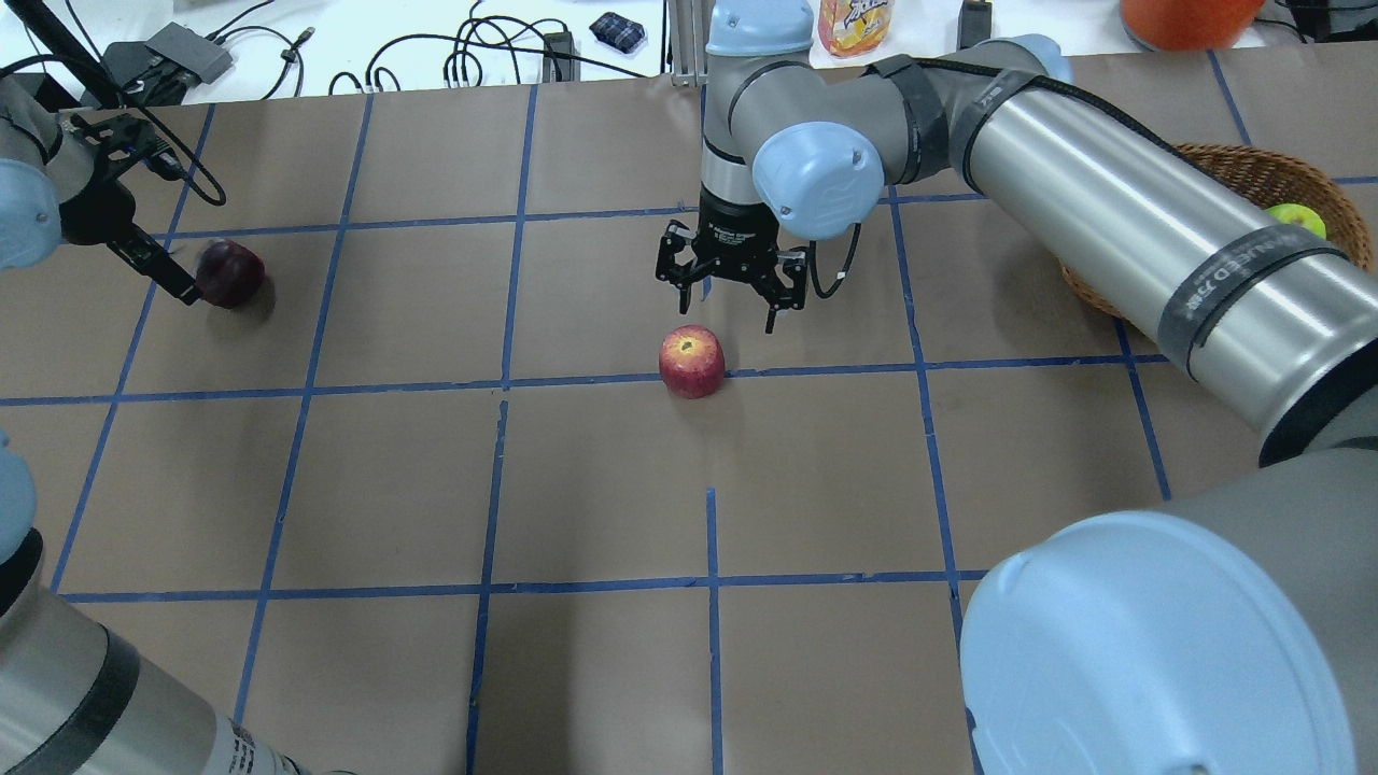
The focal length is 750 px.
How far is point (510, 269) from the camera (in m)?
0.96
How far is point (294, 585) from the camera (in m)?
0.81
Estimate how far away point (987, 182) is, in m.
0.47
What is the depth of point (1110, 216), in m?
0.38
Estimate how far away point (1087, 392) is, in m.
0.85
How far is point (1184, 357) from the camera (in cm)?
35.1
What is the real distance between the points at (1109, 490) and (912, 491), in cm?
20.7
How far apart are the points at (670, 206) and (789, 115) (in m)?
0.51
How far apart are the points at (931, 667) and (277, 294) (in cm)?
89.3
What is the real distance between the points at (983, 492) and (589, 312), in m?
0.50
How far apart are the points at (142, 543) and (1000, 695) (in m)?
0.92
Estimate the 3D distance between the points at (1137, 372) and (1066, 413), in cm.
10.3
